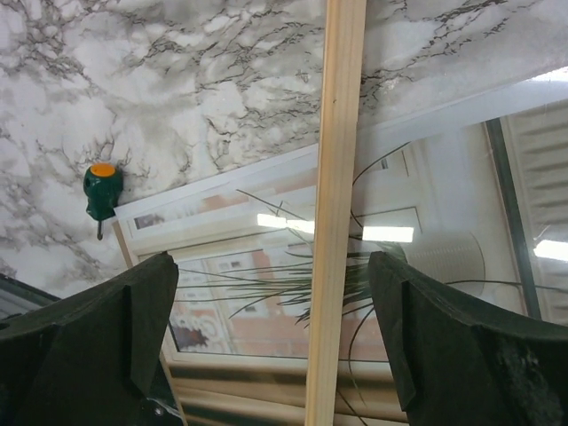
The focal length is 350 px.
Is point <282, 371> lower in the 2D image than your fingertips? Yes.
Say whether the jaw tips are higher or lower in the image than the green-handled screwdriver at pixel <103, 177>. In the image, the jaw tips appear lower than the green-handled screwdriver at pixel <103, 177>.
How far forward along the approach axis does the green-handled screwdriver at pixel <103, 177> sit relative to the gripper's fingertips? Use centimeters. It's 16.4 cm.
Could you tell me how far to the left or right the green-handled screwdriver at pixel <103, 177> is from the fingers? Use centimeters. 17.0 cm to the left.
